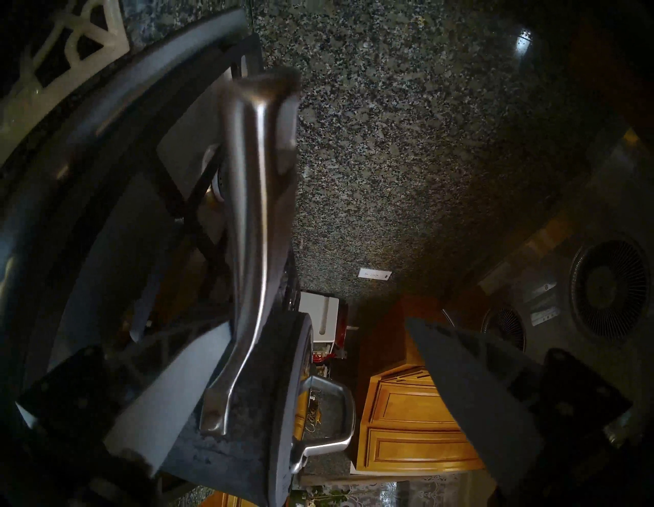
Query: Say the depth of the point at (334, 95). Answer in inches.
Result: Roughly 14.9 inches
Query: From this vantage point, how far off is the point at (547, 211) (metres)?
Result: Roughly 0.469 metres
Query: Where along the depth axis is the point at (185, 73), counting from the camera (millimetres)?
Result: Roughly 169 millimetres
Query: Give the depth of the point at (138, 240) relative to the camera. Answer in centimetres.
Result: Roughly 15.8 centimetres
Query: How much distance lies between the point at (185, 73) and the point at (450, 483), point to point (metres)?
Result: Roughly 2.869 metres
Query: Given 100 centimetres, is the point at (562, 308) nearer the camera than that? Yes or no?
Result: Yes
